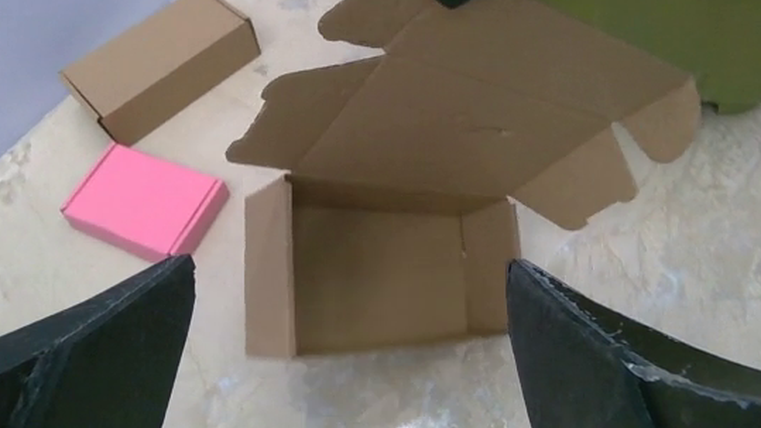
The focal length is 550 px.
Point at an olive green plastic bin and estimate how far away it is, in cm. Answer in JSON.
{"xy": [740, 26], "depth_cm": 42.0}
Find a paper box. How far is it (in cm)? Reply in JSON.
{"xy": [492, 99], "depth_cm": 25.8}
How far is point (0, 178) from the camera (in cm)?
54.7
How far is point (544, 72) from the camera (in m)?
0.25
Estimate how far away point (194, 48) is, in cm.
55.4
